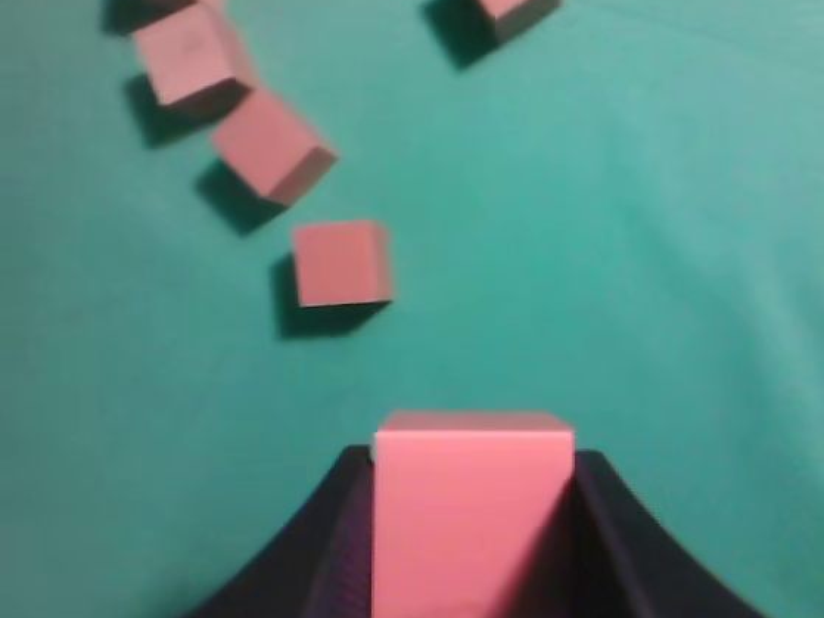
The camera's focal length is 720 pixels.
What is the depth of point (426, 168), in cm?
29.3
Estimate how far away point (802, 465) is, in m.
0.284
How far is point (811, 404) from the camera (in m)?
0.283
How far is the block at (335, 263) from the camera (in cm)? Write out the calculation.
Actual size ≈ 3.6 cm
Endpoints: (295, 266), (387, 260)
Size in the image = sqrt((387 - 295)^2 + (266 - 260)^2) = 92 px
Depth = focal length * actual size / size in the image = 720 * 3.6 / 92 = 28.2 cm
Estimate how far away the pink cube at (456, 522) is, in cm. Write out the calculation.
Actual size ≈ 2.9 cm
Endpoints: (375, 521), (568, 525)
Size in the image = sqrt((568 - 375)^2 + (525 - 521)^2) = 193 px
Depth = focal length * actual size / size in the image = 720 * 2.9 / 193 = 10.8 cm
